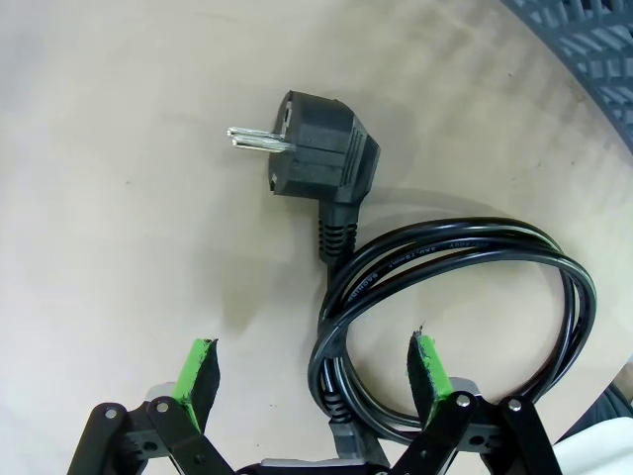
Which one's further back, the coil at (465,248) or the plug at (321,148)?
Seen from the camera, of the coil at (465,248) and the plug at (321,148) the further one is the coil.
Which of pixel (184,303) and pixel (477,124) is at the greater distance from the camera?
Measured from the camera, the farther of pixel (184,303) and pixel (477,124) is pixel (184,303).
What distance is pixel (427,305) from the camera at?
The camera sees pixel (427,305) at a depth of 17 centimetres.
Please report the distance between the lens and pixel (59,445).
Measured from the camera, pixel (59,445) is 20 centimetres away.
Could you estimate how far pixel (292,353) is from the camera?
The depth at pixel (292,353) is 17 centimetres.
How far is pixel (76,52) from where the picture was taken?
The camera sees pixel (76,52) at a depth of 13 centimetres.
How far is pixel (35,118) from where the picture was taken?
In this image, the depth of pixel (35,118) is roughly 13 centimetres.
